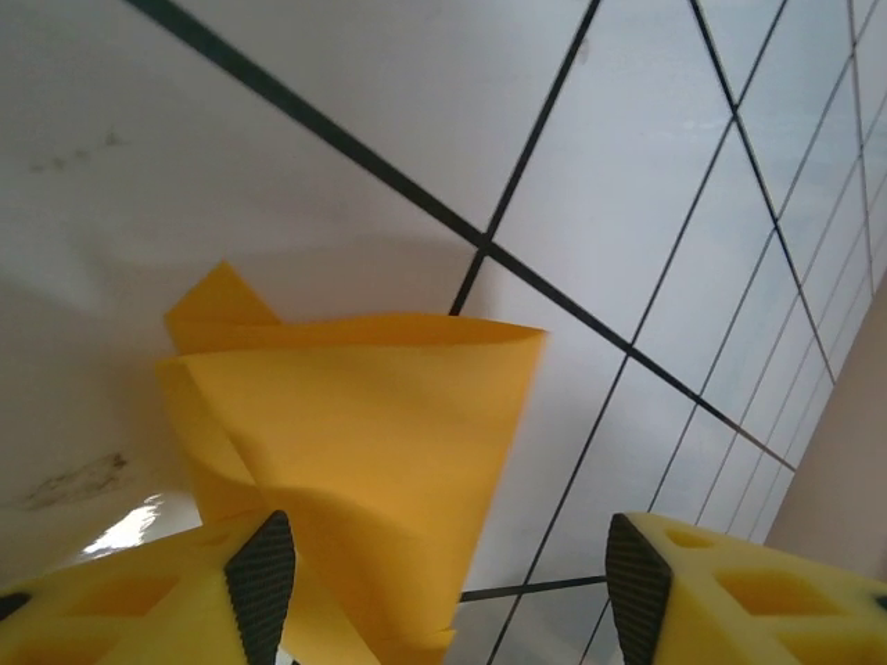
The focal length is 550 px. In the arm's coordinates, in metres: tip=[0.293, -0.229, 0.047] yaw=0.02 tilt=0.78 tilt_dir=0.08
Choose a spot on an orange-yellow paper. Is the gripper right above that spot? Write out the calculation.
Orange-yellow paper: pixel (367, 426)
Spot straight below the gripper: (349, 461)
Offset right in the picture ~ 0.004 m
Offset up in the picture ~ 0.007 m
Picture right, in the arm's axes = (cos(yaw), sin(yaw)) = (cos(0.02), sin(0.02)) = (1.000, 0.020)
Picture up, in the arm's axes = (-sin(yaw), cos(yaw)) = (-0.020, 1.000)
Move = offset right * picture right + offset up * picture up = 0.004 * (1.000, 0.020) + 0.007 * (-0.020, 1.000) = (0.004, 0.007) m
New position = tip + move = (0.293, -0.229) + (0.004, 0.007) = (0.297, -0.222) m
Distance to move = sqrt(0.004**2 + 0.007**2) = 0.008 m
Lined up (within 0.02 m)? 0.008 < 0.02, so yes
